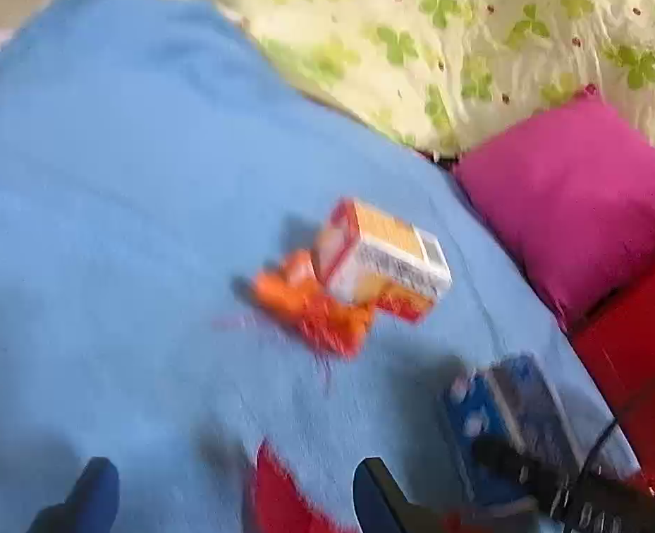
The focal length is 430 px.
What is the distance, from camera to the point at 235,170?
34.6cm

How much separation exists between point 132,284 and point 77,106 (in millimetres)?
212

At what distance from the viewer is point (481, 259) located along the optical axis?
507 millimetres

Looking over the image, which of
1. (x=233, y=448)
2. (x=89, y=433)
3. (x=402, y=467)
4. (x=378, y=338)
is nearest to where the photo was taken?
(x=89, y=433)

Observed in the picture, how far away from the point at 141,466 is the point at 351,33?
2.882 ft

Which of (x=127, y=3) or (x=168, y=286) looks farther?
(x=127, y=3)

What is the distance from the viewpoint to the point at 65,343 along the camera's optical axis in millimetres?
159

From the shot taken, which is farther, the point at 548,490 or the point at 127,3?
the point at 127,3

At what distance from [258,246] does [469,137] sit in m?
0.802

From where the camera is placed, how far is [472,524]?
0.206 m

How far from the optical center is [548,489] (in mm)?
174

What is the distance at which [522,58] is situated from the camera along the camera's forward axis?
807mm

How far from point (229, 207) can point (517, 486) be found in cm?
25.3

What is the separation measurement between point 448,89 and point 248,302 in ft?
2.828

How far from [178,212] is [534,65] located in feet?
2.840

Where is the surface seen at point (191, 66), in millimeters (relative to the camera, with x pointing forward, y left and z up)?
(469, 148, 249)

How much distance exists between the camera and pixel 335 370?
0.783ft

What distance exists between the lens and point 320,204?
377mm

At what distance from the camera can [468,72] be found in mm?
905

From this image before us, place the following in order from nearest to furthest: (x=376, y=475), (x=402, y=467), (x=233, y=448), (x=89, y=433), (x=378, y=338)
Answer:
(x=376, y=475), (x=89, y=433), (x=233, y=448), (x=402, y=467), (x=378, y=338)

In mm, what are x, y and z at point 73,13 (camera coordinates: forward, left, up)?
(387, 269, 322)

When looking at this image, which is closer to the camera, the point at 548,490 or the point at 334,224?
the point at 548,490

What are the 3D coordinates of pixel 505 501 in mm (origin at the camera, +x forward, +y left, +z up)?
(193, -102, -116)
